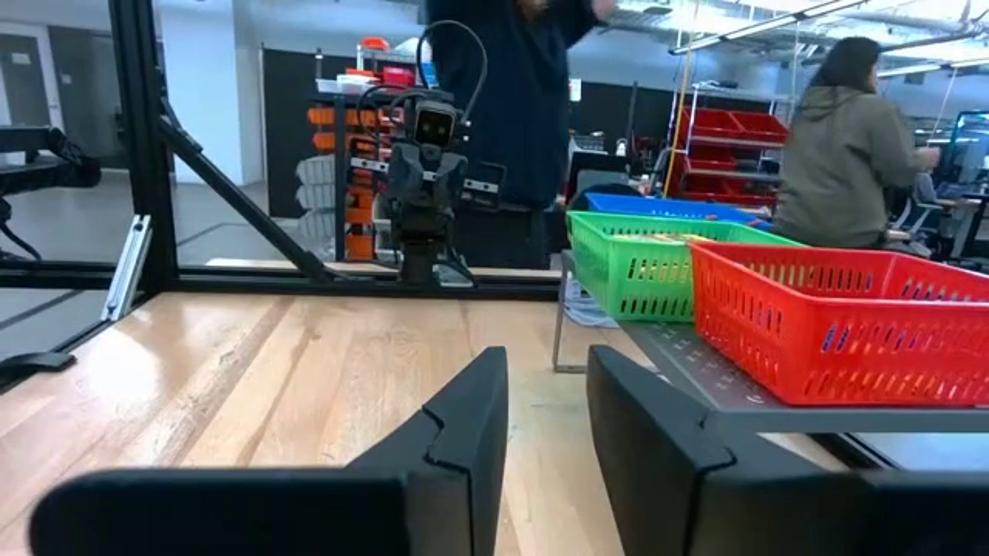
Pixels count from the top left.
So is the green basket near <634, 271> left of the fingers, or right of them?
Right
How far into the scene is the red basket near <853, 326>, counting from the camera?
21.7 cm
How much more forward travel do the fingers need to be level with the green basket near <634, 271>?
20.1 cm
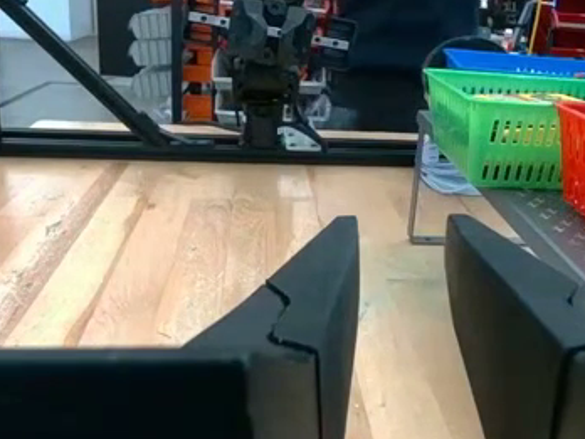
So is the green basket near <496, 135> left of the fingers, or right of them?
Right
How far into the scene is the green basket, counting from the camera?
31.5 cm
